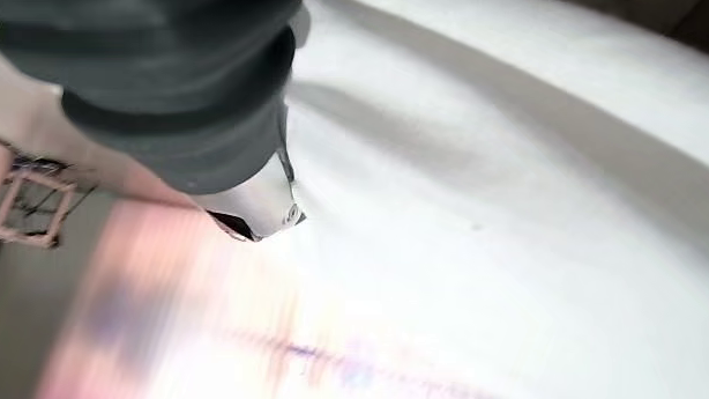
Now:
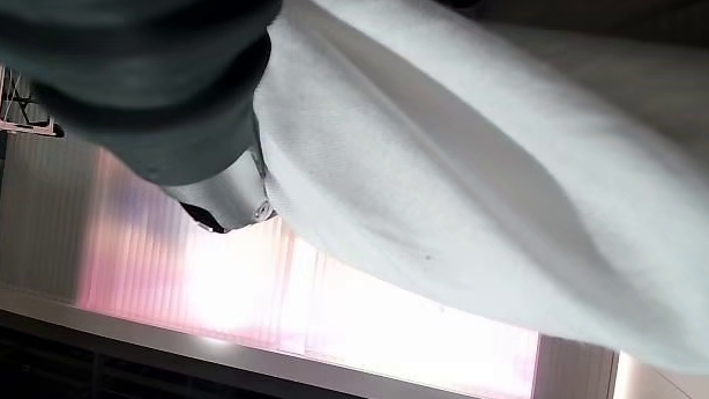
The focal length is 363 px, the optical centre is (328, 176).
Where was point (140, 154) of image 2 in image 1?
on the gripper
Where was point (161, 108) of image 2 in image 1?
on the gripper
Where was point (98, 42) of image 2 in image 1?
on the gripper
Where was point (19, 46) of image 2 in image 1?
on the gripper
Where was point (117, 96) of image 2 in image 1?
on the gripper
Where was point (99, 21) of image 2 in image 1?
on the gripper
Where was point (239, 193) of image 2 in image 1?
moved
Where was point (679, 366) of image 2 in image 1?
out of view
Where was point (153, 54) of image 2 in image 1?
on the gripper
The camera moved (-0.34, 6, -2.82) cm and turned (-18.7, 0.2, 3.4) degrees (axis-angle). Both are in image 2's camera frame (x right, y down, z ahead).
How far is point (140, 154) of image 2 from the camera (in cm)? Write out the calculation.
Match in image 1: it moves with the camera, so can't triangulate
Estimated depth: about 9.1 cm
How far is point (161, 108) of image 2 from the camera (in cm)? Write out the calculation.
Match in image 1: it moves with the camera, so can't triangulate
Estimated depth: about 7.7 cm
